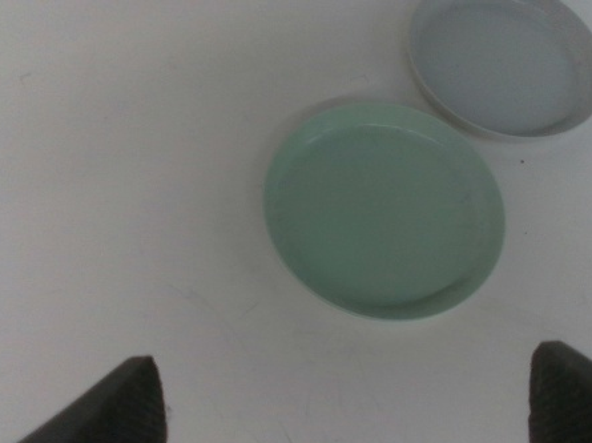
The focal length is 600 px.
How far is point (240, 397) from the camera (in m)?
0.407
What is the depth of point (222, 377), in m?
0.411
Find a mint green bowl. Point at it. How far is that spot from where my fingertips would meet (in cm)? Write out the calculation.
Where the fingertips would meet: at (350, 396), depth ~ 11.9 cm
Mint green bowl: at (382, 204), depth ~ 46.5 cm
Ahead = object depth - fingertip depth = 46.5 - 11.9 = 34.6 cm
Right of the fingertips ~ 3.6 cm
Down from the fingertips ~ -5.9 cm
Straight-line distance = sqrt(ahead**2 + right**2 + down**2) = sqrt(34.6**2 + 3.6**2 + (-5.9)**2) = 35.3 cm
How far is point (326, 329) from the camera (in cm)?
43.0
